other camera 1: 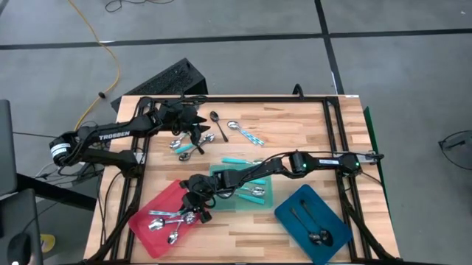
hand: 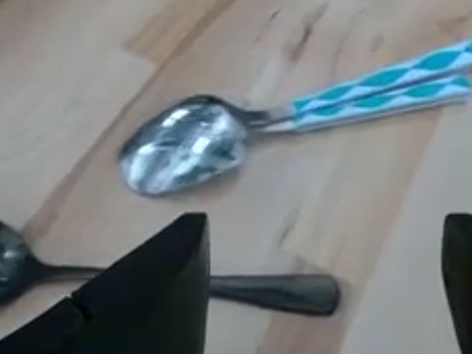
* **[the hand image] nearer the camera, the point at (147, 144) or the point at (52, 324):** point at (52, 324)
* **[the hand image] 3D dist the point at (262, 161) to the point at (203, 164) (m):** 0.030
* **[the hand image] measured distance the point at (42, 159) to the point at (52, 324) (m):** 0.224
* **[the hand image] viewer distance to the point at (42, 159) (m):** 0.285
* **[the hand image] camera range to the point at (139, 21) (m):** 0.335
